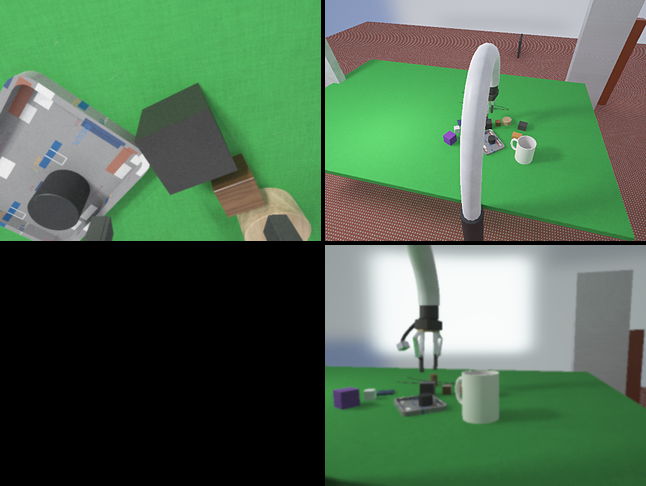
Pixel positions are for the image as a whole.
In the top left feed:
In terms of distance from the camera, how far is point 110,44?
14.4 cm

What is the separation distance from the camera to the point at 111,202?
0.620ft

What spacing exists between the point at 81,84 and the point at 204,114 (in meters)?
0.09

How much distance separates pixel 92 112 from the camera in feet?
0.52

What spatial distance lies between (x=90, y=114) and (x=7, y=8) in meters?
0.08

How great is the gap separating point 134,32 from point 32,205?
0.474 feet

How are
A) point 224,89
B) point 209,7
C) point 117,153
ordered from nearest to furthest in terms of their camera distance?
point 209,7, point 224,89, point 117,153

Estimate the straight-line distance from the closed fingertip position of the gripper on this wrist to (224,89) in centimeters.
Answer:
9.4

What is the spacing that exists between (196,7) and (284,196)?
0.16m

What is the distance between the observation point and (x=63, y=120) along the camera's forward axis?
0.17m

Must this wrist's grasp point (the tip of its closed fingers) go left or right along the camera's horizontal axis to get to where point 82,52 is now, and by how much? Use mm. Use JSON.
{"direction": "left", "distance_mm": 63}

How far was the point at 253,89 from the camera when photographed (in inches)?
6.08

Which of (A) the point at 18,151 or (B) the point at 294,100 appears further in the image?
(A) the point at 18,151

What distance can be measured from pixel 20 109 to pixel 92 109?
0.174 ft

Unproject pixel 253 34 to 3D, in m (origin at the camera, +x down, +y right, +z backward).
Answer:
(-0.054, 0.058, -0.138)

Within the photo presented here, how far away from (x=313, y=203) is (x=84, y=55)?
0.23 meters

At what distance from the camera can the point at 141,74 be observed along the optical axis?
152 millimetres

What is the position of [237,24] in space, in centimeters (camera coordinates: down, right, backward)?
(-5.8, 4.7, -13.6)

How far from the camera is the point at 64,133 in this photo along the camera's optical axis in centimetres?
17.1

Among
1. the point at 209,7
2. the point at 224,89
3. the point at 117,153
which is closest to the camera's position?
the point at 209,7

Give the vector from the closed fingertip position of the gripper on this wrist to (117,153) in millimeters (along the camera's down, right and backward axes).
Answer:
(-18, -46, -81)

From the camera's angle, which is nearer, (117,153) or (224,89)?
(224,89)

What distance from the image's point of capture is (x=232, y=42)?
141 mm

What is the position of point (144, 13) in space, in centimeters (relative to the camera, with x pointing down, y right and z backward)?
(-6.5, -1.0, -13.5)

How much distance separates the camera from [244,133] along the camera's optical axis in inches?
6.69
